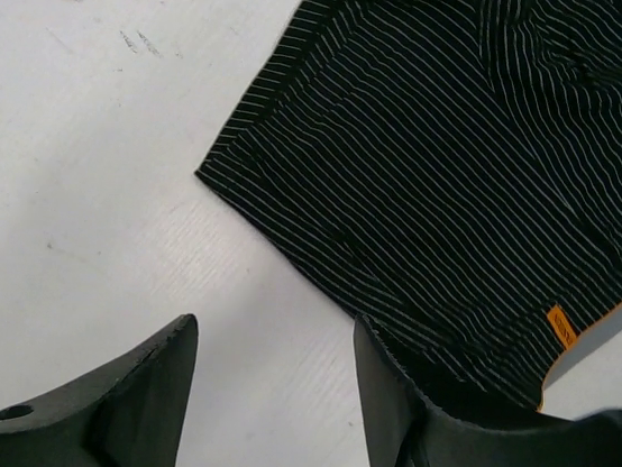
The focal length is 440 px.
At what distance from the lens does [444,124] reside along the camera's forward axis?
9.72 inches

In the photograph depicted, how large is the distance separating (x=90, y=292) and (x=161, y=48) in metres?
0.14

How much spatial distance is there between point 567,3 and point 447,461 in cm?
27.5

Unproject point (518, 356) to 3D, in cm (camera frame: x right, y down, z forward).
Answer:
(11.9, 7.1, 24.9)

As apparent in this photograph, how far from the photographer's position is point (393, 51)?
0.24 m

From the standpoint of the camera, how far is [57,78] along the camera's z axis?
0.24 m

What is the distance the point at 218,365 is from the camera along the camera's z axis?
0.25 m

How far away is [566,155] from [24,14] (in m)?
0.31

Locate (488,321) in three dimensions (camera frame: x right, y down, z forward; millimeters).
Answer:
(103, 51, 252)

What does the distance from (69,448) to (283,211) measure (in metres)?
0.19

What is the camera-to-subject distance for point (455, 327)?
24.8 centimetres

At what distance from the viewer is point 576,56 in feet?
0.82

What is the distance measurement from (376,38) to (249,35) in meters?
0.07

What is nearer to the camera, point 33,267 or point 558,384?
point 33,267

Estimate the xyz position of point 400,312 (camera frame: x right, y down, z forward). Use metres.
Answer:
(0.051, 0.045, 0.250)

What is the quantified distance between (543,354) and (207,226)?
0.679ft

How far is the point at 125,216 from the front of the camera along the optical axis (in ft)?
0.80

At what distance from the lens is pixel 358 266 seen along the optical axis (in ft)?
0.82

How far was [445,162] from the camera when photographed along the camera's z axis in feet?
0.81
